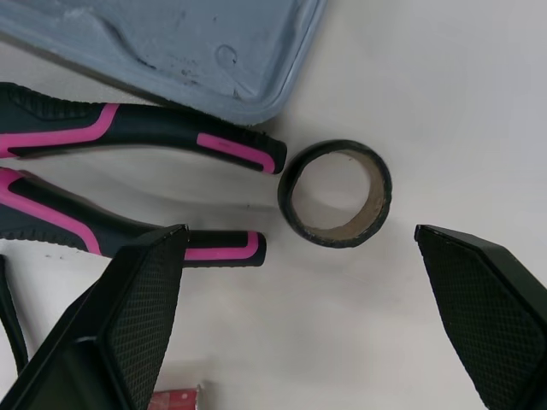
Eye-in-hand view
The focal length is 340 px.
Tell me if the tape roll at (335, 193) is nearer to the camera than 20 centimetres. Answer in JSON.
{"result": true}
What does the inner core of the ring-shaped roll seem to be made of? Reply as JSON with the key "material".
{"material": "cardboard"}
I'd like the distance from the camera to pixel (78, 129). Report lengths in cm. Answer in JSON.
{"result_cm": 10.3}
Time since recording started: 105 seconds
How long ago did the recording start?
The recording started 105 seconds ago.
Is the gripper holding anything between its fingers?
No, there is nothing held between the gripper's fingers.
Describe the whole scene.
A pale surface is seen from above, with a black roll with a brown core near the middle and a pair of black and pink tool handles on the left. Part of a blue-grey plastic item shows at the top, and a small piece of something red is at the bottom. Two dark gripper fingers with textured pads reach in from the lower corners.
